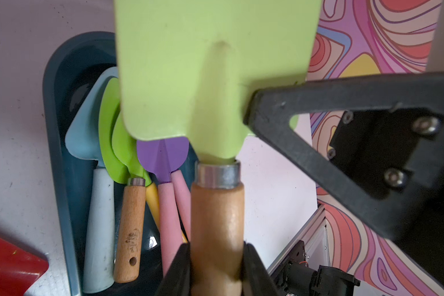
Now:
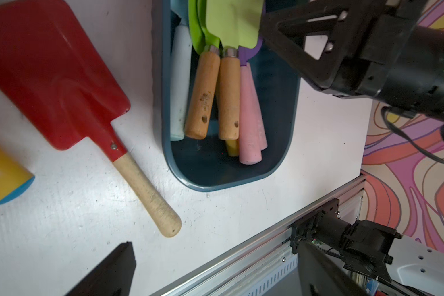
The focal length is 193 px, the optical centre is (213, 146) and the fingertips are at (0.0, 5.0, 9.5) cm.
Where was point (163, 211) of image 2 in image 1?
out of view
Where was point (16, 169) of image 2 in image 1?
out of view
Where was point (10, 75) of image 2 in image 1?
out of view
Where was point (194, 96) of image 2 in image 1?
[120, 239]
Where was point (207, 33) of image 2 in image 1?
[129, 165]
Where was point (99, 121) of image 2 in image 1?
out of view
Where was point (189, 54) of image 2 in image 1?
[110, 194]
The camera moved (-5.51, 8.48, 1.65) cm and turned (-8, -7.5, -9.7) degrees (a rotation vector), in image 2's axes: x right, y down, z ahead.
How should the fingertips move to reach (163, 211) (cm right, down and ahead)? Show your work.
In image 1: out of view, so can't triangulate
Depth ≈ 18.5 cm
Right of the camera ≈ -4.9 cm
Down from the camera ≈ 5.9 cm
Offset = (right, down, depth) − fingertips = (-4.9, 5.9, 18.5) − (0.0, 5.0, 9.5) = (-4.9, 0.9, 9.0) cm
Between the fingers? no
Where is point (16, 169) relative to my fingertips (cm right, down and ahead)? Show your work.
In image 1: out of view, so can't triangulate
Depth ≈ 12.8 cm
Right of the camera = (x − centre x) × depth ÷ focal length = (16 − 213) × 12.8 ÷ 193 = -13.1 cm
Down from the camera = (y − centre y) × depth ÷ focal length = (169 − 146) × 12.8 ÷ 193 = 1.5 cm
Offset = (right, down, depth) − fingertips = (-13.1, 1.5, 12.8) − (0.0, 5.0, 9.5) = (-13.1, -3.5, 3.3) cm
Between the fingers? no
